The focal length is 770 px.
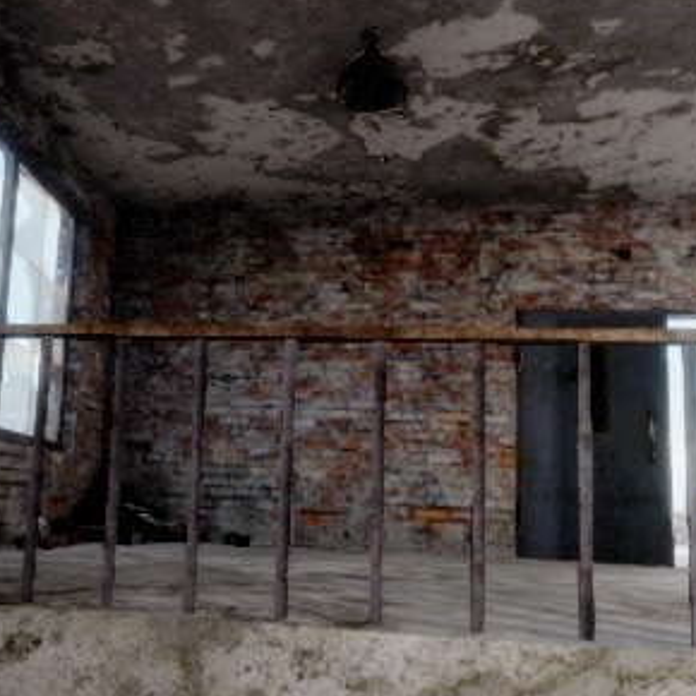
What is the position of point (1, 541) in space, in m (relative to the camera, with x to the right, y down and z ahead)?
(-2.40, 1.33, 4.91)

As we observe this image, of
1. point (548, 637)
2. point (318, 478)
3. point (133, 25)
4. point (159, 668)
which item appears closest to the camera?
point (159, 668)

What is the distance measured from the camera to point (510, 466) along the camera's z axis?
699 centimetres

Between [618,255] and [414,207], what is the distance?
6.06ft

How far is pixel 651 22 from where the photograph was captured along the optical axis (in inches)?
195

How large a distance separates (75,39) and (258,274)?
297 cm

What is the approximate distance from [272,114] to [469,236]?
96.0 inches

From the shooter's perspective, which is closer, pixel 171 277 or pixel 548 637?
pixel 548 637

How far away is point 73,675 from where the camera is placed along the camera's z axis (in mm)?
1916

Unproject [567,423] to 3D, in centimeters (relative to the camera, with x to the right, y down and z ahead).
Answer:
(184, 68, 699)

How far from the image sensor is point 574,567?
577cm

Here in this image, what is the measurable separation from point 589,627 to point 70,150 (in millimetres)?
5658

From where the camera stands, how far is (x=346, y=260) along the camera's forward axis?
7.41 metres

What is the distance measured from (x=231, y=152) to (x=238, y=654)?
5100mm

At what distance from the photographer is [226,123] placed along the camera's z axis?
19.4ft

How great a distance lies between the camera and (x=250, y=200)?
24.1 feet

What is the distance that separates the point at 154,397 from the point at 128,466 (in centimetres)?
71

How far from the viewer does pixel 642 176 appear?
6983mm

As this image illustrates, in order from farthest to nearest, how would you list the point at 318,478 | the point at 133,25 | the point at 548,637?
the point at 318,478 → the point at 133,25 → the point at 548,637

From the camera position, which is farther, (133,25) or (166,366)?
(166,366)

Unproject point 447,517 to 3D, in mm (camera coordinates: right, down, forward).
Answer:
(838, 1514, 6892)

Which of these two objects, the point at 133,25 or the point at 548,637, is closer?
the point at 548,637

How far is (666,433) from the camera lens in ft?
22.5
